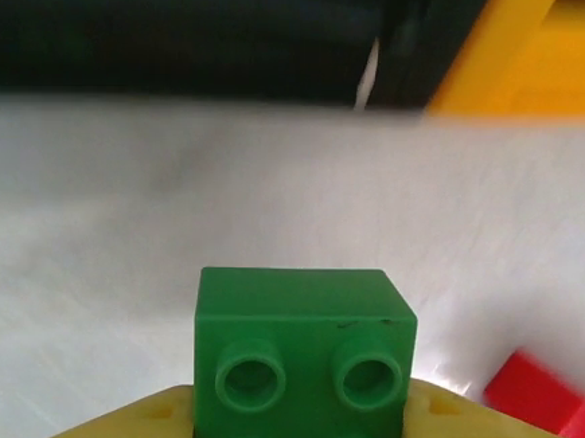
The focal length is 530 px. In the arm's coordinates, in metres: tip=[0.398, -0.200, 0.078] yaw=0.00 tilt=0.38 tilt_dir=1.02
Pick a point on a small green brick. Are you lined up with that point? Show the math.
Small green brick: pixel (303, 409)
Spot straight below the gripper: (296, 414)
Error right in the image ~ -0.002 m
Error up in the image ~ 0.009 m
Image right, in the arm's axes = (cos(yaw), sin(yaw)) = (cos(0.00), sin(0.00)) = (1.000, 0.000)
Image up, in the arm's axes = (-sin(yaw), cos(yaw)) = (0.000, 1.000)
Move = error right * image right + error up * image up = -0.002 * (1.000, 0.000) + 0.009 * (0.000, 1.000) = (-0.002, 0.009) m
New position = tip + move = (0.398, -0.200) + (-0.002, 0.009) = (0.396, -0.191) m
Length of the move = sqrt((-0.002)**2 + 0.009**2) = 0.009 m
Lined up (within 0.02 m)? 0.009 < 0.02, so yes
